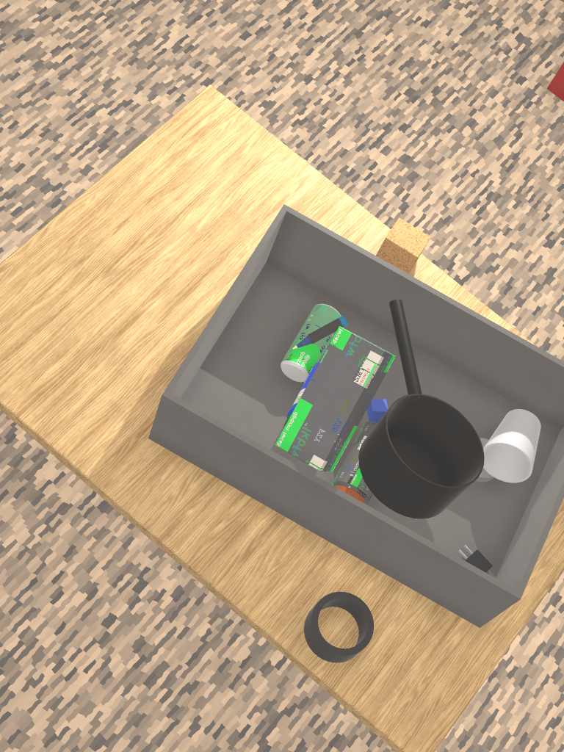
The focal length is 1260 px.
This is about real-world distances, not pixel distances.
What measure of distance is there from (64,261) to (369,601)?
74.7cm

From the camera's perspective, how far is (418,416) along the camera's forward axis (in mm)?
1998

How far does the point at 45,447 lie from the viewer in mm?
1980

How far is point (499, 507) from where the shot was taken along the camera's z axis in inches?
81.70

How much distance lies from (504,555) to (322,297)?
20.90 inches

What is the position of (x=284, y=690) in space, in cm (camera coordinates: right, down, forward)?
(0.5, 65.7, 263.8)

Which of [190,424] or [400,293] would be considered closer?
[190,424]

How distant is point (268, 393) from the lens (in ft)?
6.806

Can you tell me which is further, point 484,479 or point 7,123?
point 7,123

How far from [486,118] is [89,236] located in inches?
63.69

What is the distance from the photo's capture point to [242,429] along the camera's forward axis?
2.037m

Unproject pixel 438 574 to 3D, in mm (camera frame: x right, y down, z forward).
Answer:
(235, 298, 1896)

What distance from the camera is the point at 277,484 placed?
1.908 metres

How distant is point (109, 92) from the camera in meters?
3.187

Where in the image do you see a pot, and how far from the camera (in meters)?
[419, 444], 2.022 meters

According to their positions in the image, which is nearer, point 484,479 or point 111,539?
point 484,479

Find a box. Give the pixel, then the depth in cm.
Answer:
[403,245], 216.5 cm

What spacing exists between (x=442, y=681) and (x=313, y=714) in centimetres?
75.8

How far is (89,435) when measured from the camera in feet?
6.499
